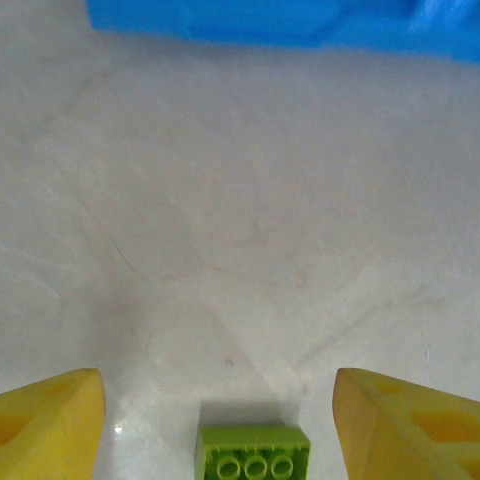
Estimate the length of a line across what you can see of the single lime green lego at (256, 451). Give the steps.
Physical span ≈ 6.6 cm
Endpoints: (196, 451), (309, 451)
Apparent span = 309 − 196 = 113 px
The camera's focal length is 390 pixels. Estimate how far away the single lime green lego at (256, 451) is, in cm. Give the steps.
Depth = focal length × physical span ÷ apparent span = 390 × 6.6 ÷ 113 = 22.8 cm
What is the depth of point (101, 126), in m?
0.206
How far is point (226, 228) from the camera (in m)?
0.226
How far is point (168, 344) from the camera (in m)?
0.226
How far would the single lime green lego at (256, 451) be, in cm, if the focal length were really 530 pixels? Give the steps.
Depth = focal length × physical span ÷ apparent span = 530 × 6.6 ÷ 113 = 31.0 cm
